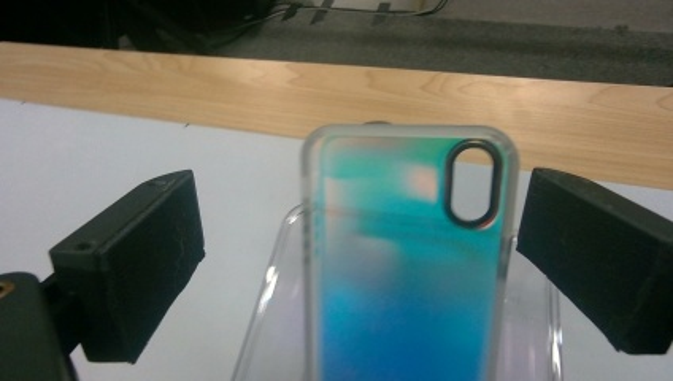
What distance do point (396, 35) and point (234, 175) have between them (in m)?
1.23

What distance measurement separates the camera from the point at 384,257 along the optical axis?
10.5 centimetres

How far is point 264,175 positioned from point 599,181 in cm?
21.5

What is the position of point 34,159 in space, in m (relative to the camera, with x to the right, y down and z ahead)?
(-0.266, -0.028, 0.302)

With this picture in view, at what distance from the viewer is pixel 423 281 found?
103 millimetres

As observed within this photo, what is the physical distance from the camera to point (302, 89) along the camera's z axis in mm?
310

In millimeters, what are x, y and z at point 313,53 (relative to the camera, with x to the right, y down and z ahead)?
(-84, -541, 1345)

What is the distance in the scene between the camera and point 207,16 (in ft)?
4.82

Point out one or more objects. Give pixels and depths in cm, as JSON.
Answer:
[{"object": "iridescent teal phone case", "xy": [405, 262], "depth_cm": 10.3}]

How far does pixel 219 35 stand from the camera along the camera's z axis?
5.011ft

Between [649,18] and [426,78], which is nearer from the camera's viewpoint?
[426,78]

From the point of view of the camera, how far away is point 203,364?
0.19 metres

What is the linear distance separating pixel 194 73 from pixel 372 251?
0.32 metres

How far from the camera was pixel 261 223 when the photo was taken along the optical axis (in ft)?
0.74

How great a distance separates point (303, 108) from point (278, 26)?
136.1cm

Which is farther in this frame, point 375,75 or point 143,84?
point 143,84

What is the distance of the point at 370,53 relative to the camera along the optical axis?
4.176ft

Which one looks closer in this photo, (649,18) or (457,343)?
(457,343)
